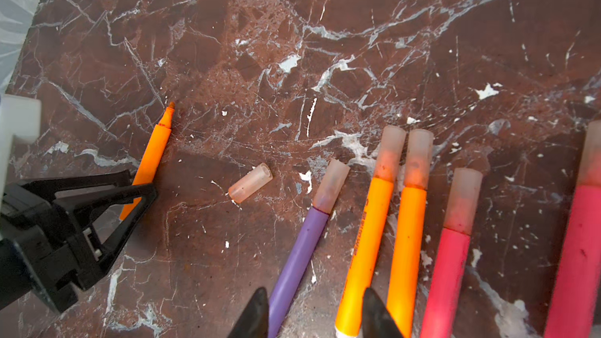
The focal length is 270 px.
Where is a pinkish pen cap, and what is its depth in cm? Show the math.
Pixel: (420, 136)
Opposite edges: (414, 187), (422, 129)
Apparent span = √((422 - 414)² + (187 - 129)²) = 59 px
Real span ≈ 3.6 cm
Depth = focal length × real span / apparent span = 270 × 3.6 / 59 = 16.5 cm
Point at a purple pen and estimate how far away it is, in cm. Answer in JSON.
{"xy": [327, 193], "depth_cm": 19.3}
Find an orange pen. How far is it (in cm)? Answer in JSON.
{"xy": [155, 148], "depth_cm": 27.1}
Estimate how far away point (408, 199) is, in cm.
17.1
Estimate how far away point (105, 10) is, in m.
0.393
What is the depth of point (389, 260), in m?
0.178
